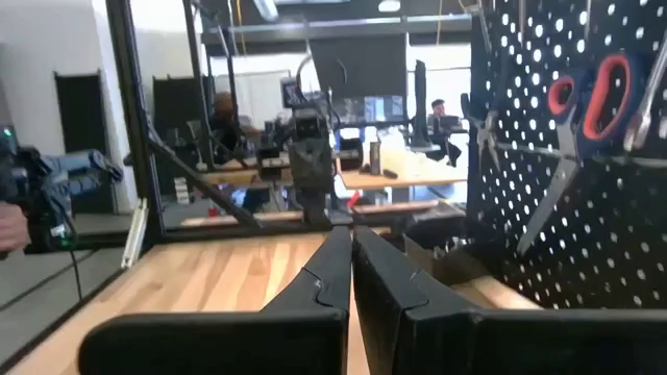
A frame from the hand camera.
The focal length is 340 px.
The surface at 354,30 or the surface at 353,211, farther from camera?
surface at 354,30

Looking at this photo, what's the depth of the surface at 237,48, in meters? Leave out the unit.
4.59

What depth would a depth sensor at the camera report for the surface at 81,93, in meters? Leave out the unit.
3.60

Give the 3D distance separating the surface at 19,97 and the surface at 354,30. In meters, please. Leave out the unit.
3.90

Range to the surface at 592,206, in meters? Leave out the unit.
0.31

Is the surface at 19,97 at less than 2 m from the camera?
No

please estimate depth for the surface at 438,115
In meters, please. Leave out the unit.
4.05

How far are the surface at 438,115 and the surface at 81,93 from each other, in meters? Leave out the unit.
3.98

